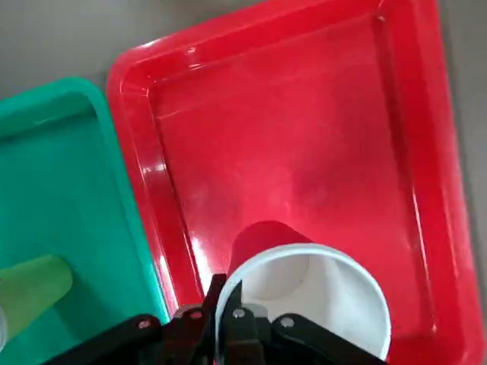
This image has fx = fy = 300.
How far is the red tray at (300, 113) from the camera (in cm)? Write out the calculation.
Physical size ≈ 25.7 cm
Edge pixels: (141, 215), (459, 170)
Apparent size = sqrt((459 - 141)^2 + (215 - 170)^2) = 321 px
Distance = focal length * physical size / apparent size = 300 * 25.7 / 321 = 24.0 cm
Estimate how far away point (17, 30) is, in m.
0.295
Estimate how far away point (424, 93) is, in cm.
21.2
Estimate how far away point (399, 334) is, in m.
0.273
